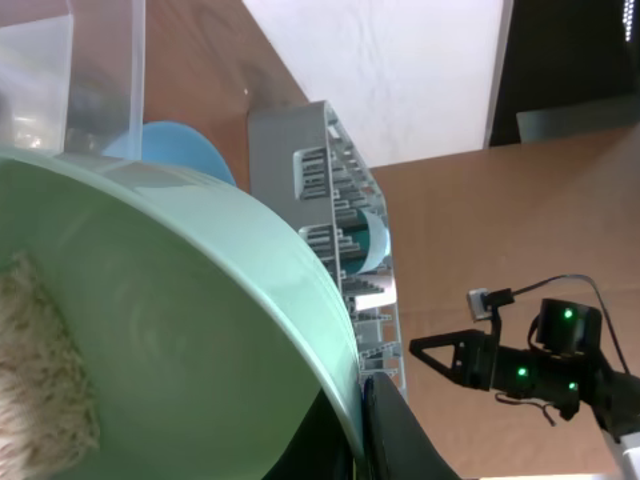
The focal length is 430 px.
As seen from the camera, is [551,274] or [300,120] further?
[551,274]

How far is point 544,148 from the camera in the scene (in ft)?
3.44

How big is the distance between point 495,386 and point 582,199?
0.71 m

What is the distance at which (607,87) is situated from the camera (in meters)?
0.87

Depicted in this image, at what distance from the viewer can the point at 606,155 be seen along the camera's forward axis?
99.8 cm

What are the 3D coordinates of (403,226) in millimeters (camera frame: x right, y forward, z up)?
(224, 1144, 37)

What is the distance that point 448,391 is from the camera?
3.425 ft

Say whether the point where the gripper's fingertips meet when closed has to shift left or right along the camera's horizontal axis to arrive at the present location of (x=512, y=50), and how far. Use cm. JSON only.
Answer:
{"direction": "right", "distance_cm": 34.0}

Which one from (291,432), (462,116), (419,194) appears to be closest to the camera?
(291,432)

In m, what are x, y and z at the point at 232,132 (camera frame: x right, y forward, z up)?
(-0.101, 0.519, 0.126)

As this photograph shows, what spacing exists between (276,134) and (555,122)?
768 millimetres

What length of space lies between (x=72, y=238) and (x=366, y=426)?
91 millimetres

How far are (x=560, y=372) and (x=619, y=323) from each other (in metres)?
0.60

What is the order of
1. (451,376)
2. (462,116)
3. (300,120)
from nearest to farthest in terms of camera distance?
(451,376) → (300,120) → (462,116)

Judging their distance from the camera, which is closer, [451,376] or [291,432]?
[291,432]

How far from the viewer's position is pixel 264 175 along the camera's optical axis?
1.784 ft

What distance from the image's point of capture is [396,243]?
114.3cm

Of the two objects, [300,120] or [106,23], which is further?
[300,120]

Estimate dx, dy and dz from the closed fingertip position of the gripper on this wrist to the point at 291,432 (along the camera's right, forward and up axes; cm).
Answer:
(-1.6, 2.7, -2.0)

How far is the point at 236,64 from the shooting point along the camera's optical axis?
0.55m

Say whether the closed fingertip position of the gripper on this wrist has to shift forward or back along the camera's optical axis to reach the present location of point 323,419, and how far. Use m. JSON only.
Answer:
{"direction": "back", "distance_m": 0.025}

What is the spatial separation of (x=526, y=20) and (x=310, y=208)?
20.03 inches

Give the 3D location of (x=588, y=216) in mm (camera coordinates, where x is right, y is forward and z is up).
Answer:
(652, 993, 57)

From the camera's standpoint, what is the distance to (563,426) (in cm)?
95.0

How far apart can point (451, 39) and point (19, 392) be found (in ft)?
2.52

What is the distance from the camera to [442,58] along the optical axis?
76.2 cm

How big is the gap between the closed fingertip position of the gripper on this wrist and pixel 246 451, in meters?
0.06
